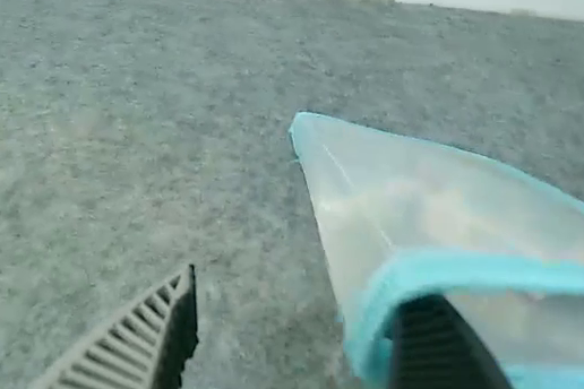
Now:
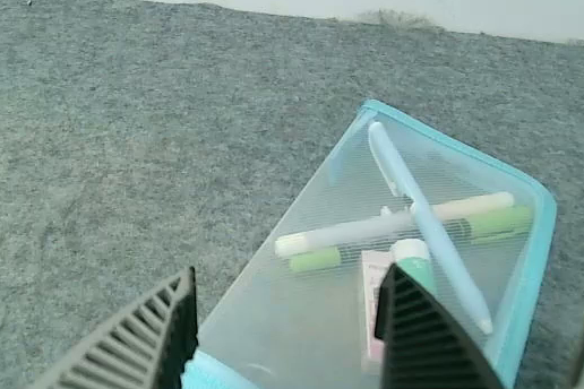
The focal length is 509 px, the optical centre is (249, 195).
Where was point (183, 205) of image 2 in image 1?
[131, 183]
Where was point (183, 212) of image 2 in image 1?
[131, 190]
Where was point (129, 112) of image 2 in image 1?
[72, 89]
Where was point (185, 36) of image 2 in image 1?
[129, 10]
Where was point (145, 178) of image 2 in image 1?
[90, 156]
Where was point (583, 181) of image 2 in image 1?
[525, 148]
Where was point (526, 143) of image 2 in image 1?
[472, 112]
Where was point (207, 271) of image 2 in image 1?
[156, 250]
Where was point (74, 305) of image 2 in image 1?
[18, 290]
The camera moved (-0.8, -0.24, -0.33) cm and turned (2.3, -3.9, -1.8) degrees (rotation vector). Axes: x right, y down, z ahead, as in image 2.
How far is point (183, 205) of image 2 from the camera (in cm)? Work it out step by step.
Same point in image 1: (131, 183)
Lens distortion: small
Corrected for the turn = (131, 183) rotated by (-2.3, 3.9, 1.8) degrees = (167, 200)
Parallax in x = 167 − 183 = -16 px
Pixels from centre = 167 − 249 = -82 px
Depth = (focal length × move right − pixels from centre × move ahead) ÷ parallax = (509 × (-0.8) − (-82) × (-0.33)) ÷ (-16) = (-407.2 − 27.06) ÷ (-16) = -434.26 ÷ (-16) = 27.1 cm
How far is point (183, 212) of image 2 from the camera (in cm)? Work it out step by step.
Same point in image 1: (131, 190)
Lens distortion: small
Corrected for the turn = (131, 190) rotated by (-2.3, 3.9, 1.8) degrees = (167, 207)
Parallax in x = 167 − 183 = -16 px
Pixels from centre = 167 − 249 = -82 px
Depth = (focal length × move right − pixels from centre × move ahead) ÷ parallax = (509 × (-0.8) − (-82) × (-0.33)) ÷ (-16) = (-407.2 − 27.06) ÷ (-16) = -434.26 ÷ (-16) = 27.1 cm
